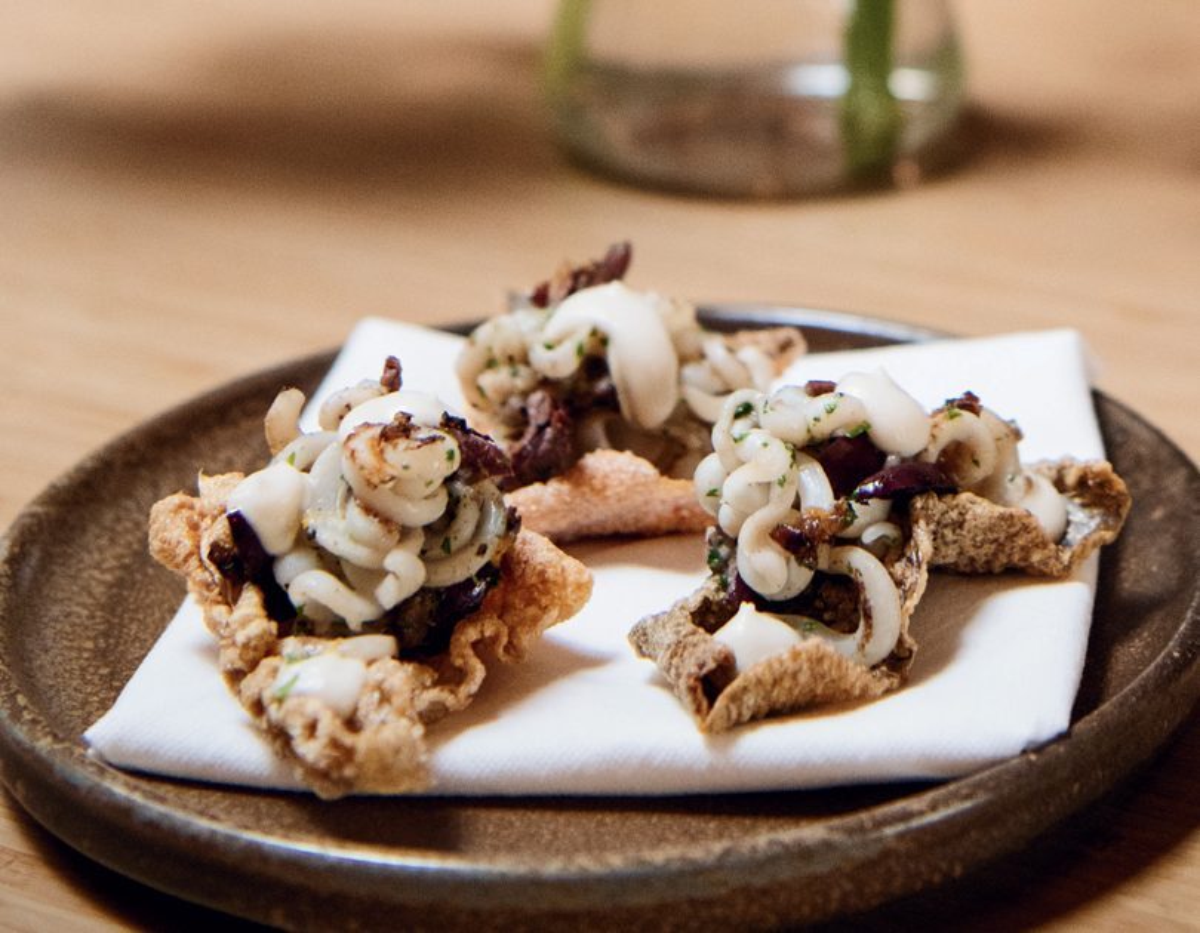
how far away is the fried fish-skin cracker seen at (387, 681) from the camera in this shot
Looks like 389 mm.
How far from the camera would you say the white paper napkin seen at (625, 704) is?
Estimated at 404 mm.
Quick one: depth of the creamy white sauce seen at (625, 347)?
I'd estimate 472 mm.
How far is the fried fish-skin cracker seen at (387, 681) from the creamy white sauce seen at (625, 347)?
The distance is about 105 mm.
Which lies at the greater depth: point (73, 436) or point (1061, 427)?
That's point (73, 436).
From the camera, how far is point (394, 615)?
The depth is 408 mm.
